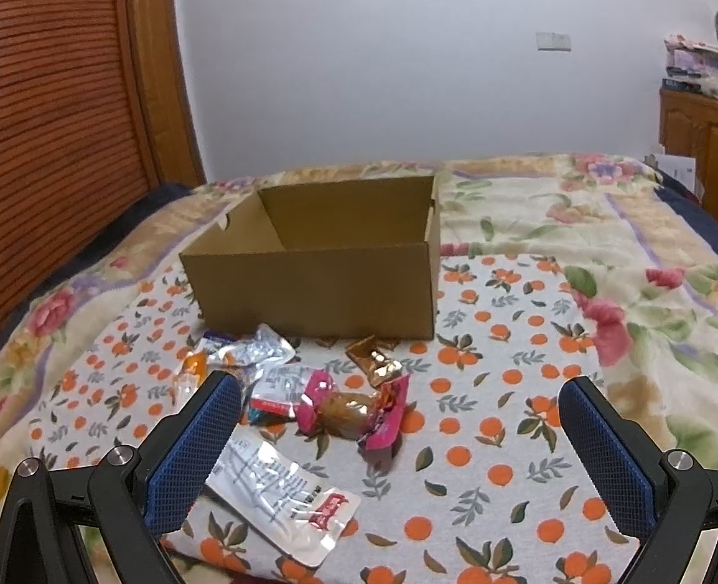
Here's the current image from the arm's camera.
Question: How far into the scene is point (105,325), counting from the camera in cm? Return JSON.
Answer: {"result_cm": 56.2}

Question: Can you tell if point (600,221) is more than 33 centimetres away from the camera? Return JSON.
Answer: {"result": true}

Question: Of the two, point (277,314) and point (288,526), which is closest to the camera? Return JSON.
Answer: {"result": "point (288,526)"}

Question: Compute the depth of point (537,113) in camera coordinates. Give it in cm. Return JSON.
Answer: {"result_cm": 157.0}

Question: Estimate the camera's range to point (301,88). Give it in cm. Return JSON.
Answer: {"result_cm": 175.4}

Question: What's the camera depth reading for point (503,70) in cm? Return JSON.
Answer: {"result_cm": 149.7}

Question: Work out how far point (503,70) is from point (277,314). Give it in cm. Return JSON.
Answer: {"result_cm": 167.8}

